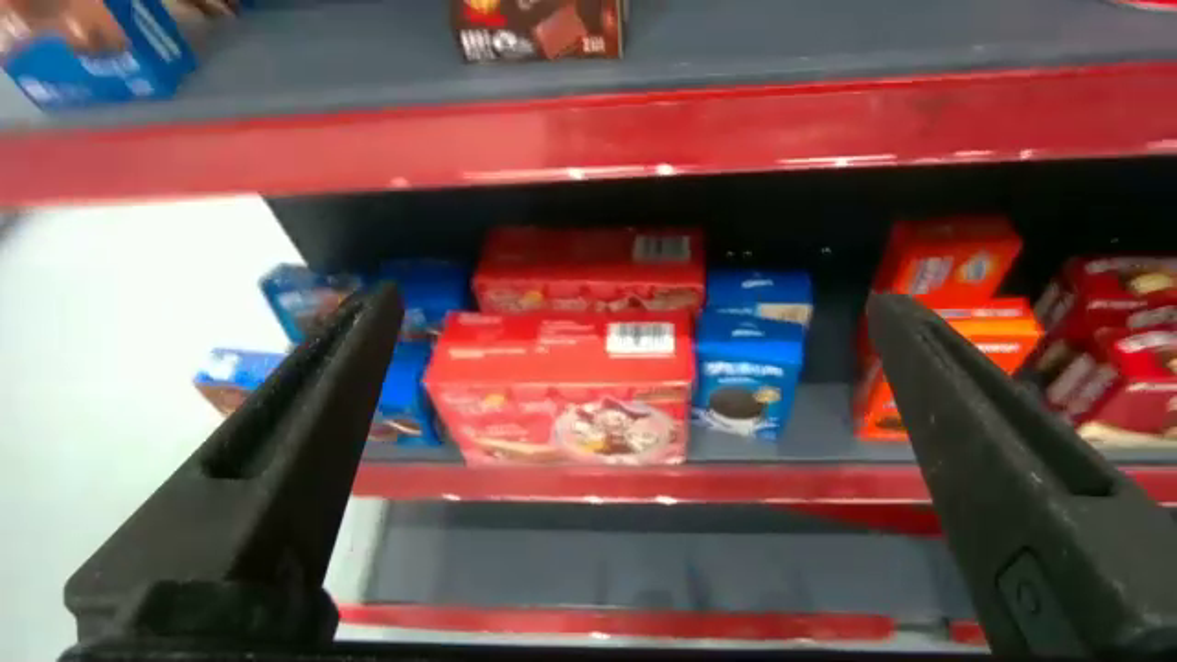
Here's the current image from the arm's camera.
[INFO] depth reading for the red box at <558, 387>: 532 millimeters.
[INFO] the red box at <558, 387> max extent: 239 millimeters.
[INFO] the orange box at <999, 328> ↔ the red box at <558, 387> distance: 378 millimeters.
